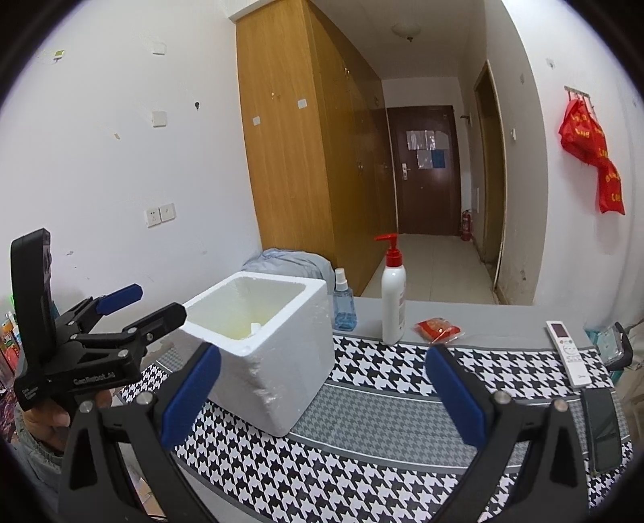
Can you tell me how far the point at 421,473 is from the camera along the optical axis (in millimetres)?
198

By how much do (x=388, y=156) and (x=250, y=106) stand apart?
2.397 meters

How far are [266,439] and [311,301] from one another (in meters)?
0.205

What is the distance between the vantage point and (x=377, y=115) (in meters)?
2.620

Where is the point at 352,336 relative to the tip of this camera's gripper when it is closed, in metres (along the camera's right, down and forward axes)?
(0.059, 0.087, 0.349)

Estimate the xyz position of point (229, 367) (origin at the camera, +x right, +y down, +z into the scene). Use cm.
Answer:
(-9.9, 10.0, 23.7)

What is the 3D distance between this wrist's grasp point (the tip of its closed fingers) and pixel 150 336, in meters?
0.114

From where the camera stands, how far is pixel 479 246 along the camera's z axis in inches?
101.77

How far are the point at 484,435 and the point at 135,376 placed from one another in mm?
163

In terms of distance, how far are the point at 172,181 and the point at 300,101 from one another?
2.917 ft

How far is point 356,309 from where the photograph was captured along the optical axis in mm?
565

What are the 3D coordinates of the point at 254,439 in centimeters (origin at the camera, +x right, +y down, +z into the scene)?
(-9.3, 22.9, 27.6)

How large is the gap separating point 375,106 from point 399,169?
1.163 metres

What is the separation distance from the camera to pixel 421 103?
2.825 metres

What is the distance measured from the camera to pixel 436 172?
125.76 inches

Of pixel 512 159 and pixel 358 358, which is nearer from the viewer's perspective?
pixel 358 358

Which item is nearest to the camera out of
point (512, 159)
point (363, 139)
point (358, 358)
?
point (358, 358)

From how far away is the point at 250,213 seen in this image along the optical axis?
1664 mm

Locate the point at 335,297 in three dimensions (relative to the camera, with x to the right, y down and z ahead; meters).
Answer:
(0.025, 0.045, 0.481)

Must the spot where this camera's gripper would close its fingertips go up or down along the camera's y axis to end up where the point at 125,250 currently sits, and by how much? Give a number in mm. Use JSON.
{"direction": "up", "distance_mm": 146}

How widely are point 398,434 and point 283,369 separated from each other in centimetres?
17.5

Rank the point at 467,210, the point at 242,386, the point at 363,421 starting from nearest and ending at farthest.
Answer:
the point at 242,386, the point at 363,421, the point at 467,210

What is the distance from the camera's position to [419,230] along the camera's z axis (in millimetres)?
3673

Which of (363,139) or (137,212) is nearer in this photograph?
(137,212)

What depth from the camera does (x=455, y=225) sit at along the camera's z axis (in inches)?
132.99

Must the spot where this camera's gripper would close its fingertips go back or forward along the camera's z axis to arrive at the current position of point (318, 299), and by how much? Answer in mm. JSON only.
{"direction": "forward", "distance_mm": 199}
